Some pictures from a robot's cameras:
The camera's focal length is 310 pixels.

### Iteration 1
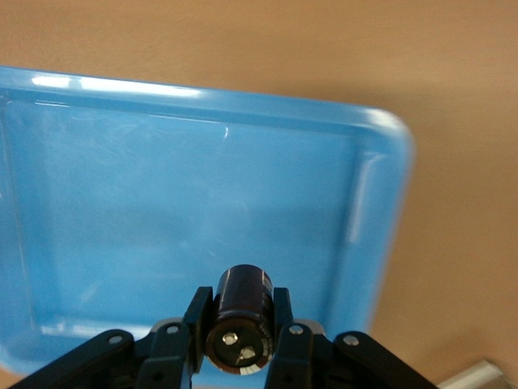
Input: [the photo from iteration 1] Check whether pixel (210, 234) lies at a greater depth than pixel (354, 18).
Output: Yep.

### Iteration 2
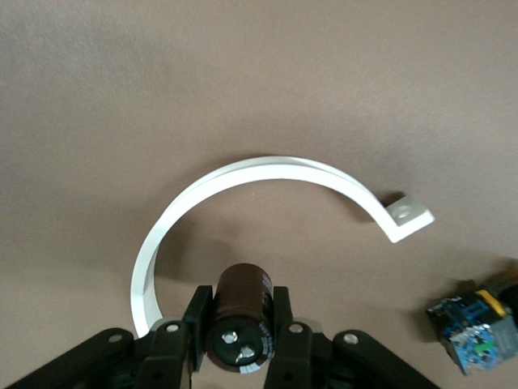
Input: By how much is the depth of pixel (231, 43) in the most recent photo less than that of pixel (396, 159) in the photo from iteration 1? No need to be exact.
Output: 71 mm.
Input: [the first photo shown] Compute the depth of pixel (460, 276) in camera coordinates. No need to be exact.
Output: About 295 mm.
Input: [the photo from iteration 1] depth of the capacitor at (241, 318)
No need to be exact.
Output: About 126 mm.
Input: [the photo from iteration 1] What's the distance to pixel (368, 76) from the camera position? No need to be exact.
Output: About 237 mm.
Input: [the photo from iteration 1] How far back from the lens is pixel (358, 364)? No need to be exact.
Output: About 98 mm.
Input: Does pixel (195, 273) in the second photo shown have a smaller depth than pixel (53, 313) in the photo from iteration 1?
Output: Yep.
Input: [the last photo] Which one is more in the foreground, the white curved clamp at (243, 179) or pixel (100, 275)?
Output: The white curved clamp at (243, 179).
